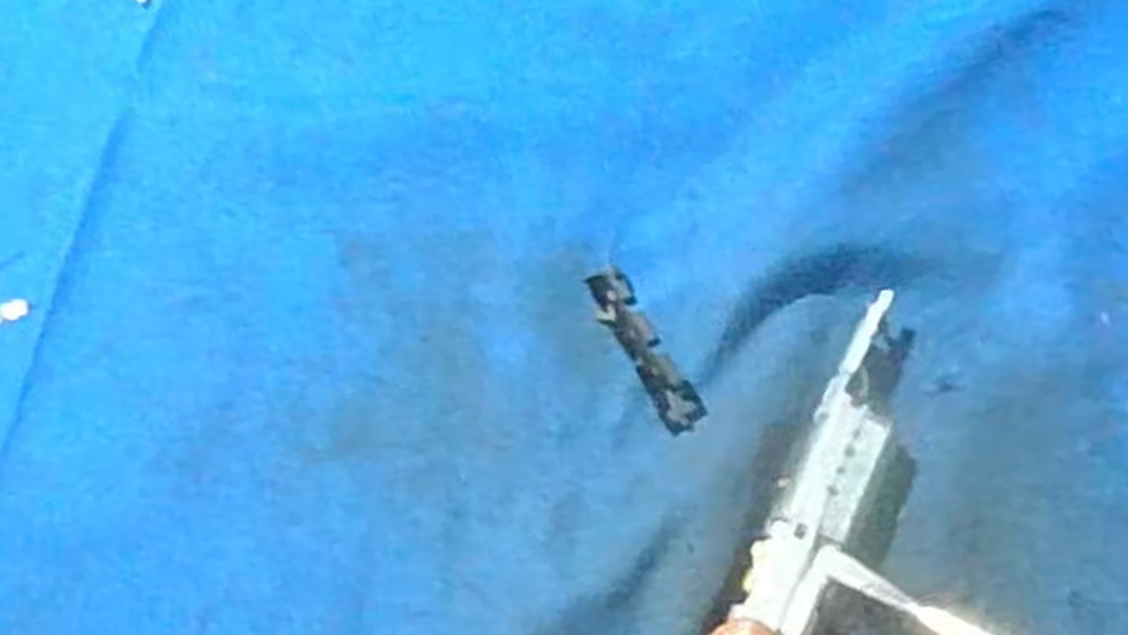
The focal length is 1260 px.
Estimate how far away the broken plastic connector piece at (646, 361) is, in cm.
32.5
